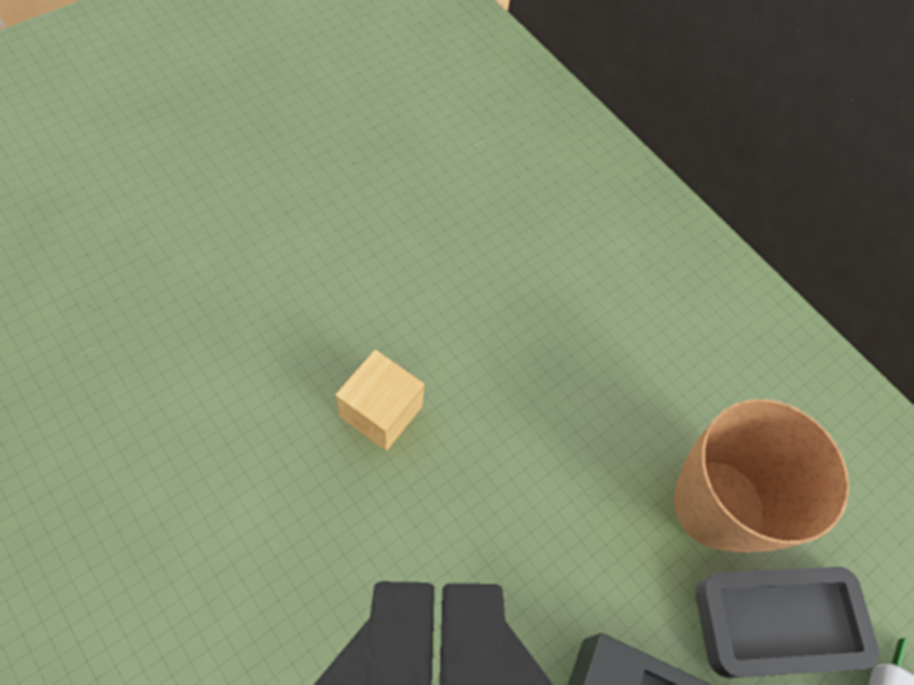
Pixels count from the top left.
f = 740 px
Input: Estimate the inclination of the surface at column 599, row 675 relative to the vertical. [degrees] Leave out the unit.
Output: 90
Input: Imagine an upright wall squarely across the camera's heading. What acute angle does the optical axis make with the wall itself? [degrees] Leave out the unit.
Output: 27
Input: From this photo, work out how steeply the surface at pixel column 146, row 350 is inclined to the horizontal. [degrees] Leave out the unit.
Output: 0
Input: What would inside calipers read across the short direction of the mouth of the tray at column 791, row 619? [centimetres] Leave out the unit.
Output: 4
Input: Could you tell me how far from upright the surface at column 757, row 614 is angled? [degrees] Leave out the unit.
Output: 90
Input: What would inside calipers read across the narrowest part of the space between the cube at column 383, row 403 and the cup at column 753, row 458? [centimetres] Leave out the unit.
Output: 15
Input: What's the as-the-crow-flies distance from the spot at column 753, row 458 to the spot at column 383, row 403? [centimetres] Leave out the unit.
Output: 21
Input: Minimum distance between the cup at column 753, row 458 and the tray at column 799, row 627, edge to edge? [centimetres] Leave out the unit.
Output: 1
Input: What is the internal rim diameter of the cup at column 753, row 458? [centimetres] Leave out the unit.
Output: 7
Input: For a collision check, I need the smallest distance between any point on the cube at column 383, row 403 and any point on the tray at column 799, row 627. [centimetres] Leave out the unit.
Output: 18
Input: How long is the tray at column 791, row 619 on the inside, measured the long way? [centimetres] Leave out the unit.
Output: 7
